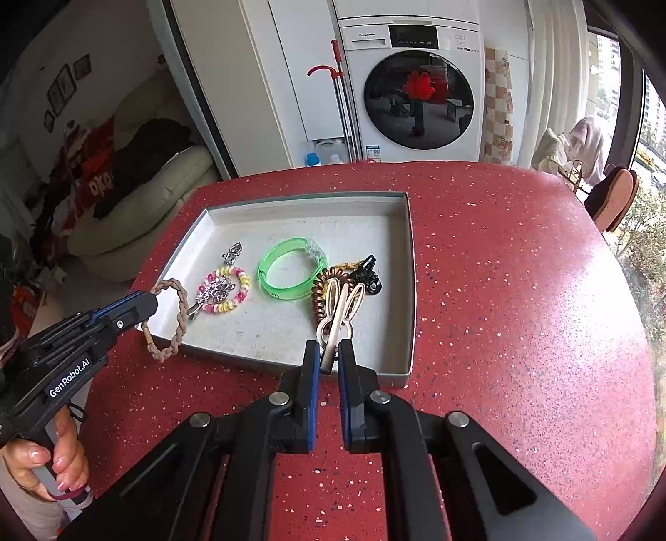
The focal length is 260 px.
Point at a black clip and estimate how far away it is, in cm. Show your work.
Pixel: (364, 275)
Opposite edges: (360, 264), (381, 286)
Apparent size = √((381 - 360)² + (286 - 264)²) = 30 px
True size ≈ 2.9 cm
Distance from the camera = focal length × true size / apparent size = 260 × 2.9 / 30 = 25.1 cm
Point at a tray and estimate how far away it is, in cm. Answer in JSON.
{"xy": [264, 335], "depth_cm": 23.3}
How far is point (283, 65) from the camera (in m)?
0.80
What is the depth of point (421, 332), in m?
0.21
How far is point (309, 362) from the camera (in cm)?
10.0
